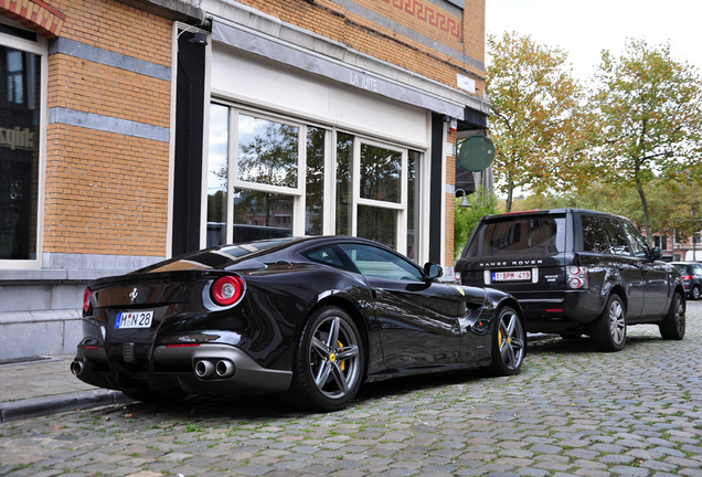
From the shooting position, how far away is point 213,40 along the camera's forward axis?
426 inches

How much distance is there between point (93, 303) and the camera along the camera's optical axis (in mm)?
5375

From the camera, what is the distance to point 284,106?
12141 millimetres

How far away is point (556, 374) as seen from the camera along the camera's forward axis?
741 cm

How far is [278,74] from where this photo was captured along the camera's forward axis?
476 inches

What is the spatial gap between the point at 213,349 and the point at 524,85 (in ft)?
107

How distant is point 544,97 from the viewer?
34.7 metres

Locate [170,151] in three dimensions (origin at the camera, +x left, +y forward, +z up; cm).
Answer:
(259, 1025, 124)

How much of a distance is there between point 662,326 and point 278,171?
6831 millimetres

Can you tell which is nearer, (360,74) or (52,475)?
(52,475)

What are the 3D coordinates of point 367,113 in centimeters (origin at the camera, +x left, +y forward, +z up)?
(-31, 1398, 245)

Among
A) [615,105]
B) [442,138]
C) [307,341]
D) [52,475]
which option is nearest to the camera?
[52,475]

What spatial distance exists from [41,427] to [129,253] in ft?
16.1

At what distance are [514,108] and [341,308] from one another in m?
30.7

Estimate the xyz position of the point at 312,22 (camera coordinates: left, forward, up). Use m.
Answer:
(0.67, 12.67, 3.82)

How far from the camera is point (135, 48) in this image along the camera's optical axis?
981 centimetres

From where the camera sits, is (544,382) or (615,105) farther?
(615,105)

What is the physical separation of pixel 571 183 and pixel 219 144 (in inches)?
1048

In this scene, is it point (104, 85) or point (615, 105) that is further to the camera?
point (615, 105)

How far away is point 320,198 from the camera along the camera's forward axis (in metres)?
13.1

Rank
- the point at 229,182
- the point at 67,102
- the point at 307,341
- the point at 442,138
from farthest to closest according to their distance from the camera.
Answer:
the point at 442,138
the point at 229,182
the point at 67,102
the point at 307,341

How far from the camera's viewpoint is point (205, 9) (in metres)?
10.6

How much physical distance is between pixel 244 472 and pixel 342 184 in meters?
10.3
